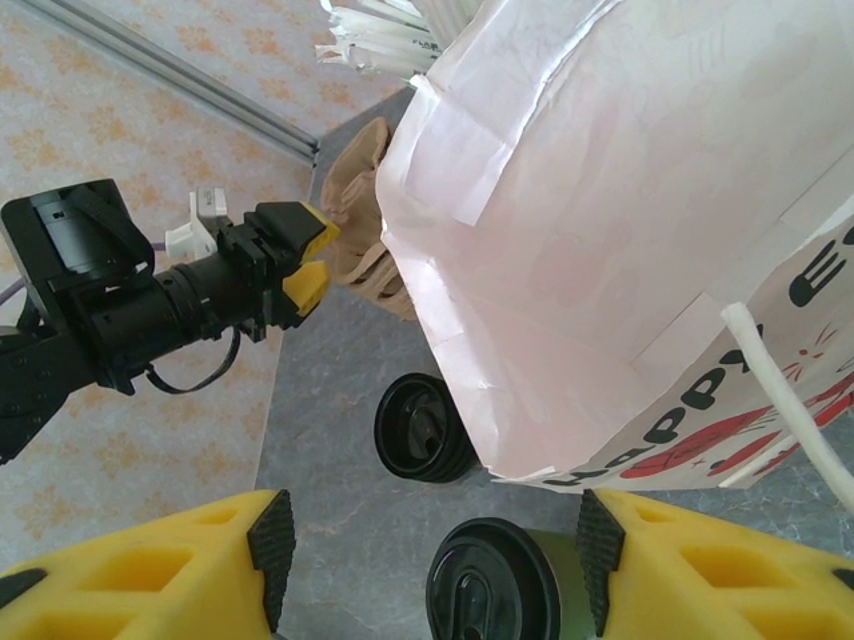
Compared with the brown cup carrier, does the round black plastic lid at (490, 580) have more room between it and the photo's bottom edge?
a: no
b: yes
a: no
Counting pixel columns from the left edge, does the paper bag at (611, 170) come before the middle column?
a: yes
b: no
b: no
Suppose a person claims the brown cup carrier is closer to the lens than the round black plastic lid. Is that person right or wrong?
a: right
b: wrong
b: wrong
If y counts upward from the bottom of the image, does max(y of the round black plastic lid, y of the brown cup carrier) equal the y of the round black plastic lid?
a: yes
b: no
b: no
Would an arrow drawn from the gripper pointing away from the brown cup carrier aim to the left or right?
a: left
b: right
b: right
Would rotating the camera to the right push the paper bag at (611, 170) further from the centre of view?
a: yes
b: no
b: no
